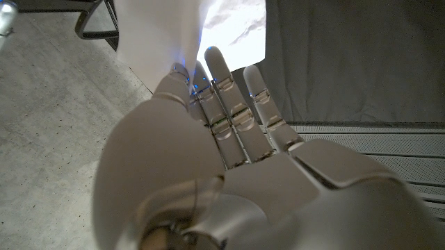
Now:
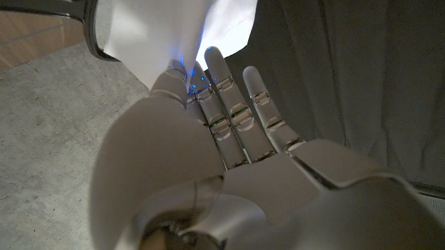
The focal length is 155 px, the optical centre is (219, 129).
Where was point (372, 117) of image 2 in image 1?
[280, 82]
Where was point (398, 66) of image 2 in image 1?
[287, 49]
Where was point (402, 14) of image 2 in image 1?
[284, 17]
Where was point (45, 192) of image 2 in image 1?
out of view
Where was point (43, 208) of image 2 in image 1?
out of view
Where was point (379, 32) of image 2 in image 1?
[276, 27]
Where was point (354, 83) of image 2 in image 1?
[268, 61]
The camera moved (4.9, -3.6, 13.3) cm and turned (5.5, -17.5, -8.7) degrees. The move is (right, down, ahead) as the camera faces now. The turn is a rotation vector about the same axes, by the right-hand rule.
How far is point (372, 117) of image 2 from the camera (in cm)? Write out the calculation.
Match in image 1: (280, 82)
Lens distortion: small, but non-square pixels can throw off triangulation
Depth by eye ≈ 43.0 cm
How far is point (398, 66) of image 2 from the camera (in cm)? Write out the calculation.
Match in image 1: (287, 49)
Lens distortion: small, but non-square pixels can throw off triangulation
Depth by eye ≈ 33.7 cm
